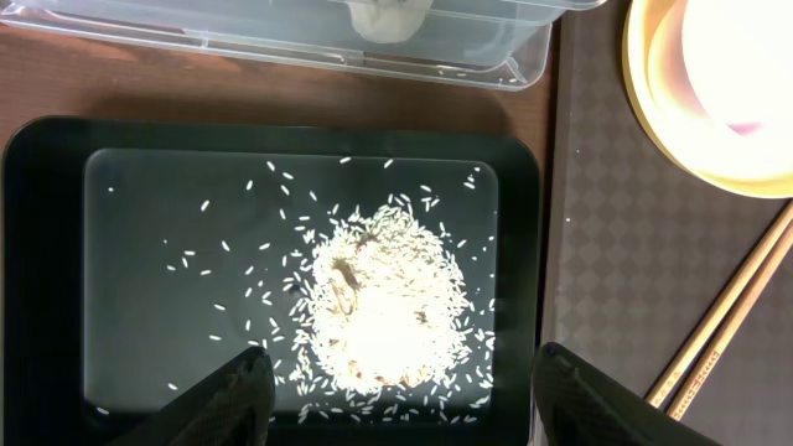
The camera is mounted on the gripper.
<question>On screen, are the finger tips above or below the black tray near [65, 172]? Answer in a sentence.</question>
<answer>In the image, the finger tips are below the black tray near [65, 172].</answer>
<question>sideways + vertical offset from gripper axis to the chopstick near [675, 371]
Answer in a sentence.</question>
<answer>To line the gripper up with the chopstick near [675, 371] in its own frame, it should move 18.0 centimetres right and 12.7 centimetres down.</answer>
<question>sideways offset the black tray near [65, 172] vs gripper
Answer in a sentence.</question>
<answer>The lateral offset of the black tray near [65, 172] from the gripper fingertips is 18.5 centimetres left.</answer>
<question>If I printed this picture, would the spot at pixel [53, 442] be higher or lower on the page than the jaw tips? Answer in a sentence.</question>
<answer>The spot at pixel [53, 442] is lower in the picture.</answer>
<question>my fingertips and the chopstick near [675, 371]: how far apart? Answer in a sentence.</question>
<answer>Measured from the fingertips, the chopstick near [675, 371] is 25.1 centimetres away.</answer>
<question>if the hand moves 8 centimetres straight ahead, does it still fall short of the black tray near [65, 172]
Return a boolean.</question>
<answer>True</answer>
